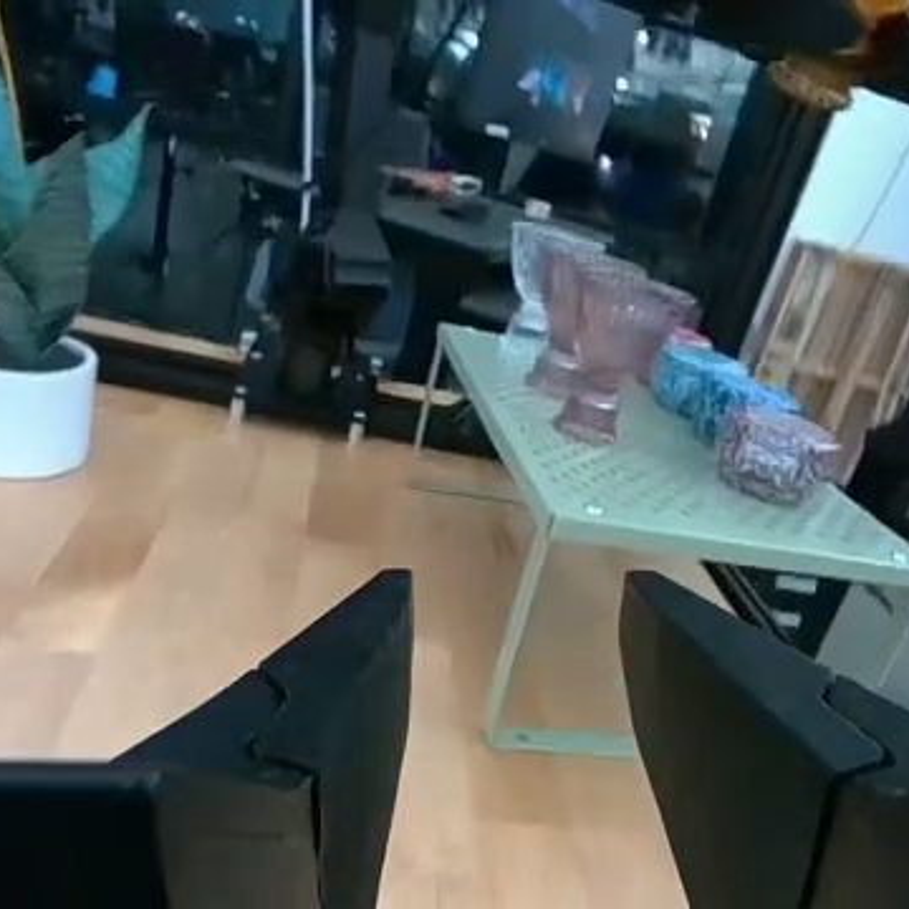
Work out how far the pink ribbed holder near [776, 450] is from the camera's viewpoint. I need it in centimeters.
43.0 cm
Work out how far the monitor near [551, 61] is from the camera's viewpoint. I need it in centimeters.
126.0 cm
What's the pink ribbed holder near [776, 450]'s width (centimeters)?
5.9 cm
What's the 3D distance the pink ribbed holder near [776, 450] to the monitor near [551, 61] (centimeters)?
103.2 cm
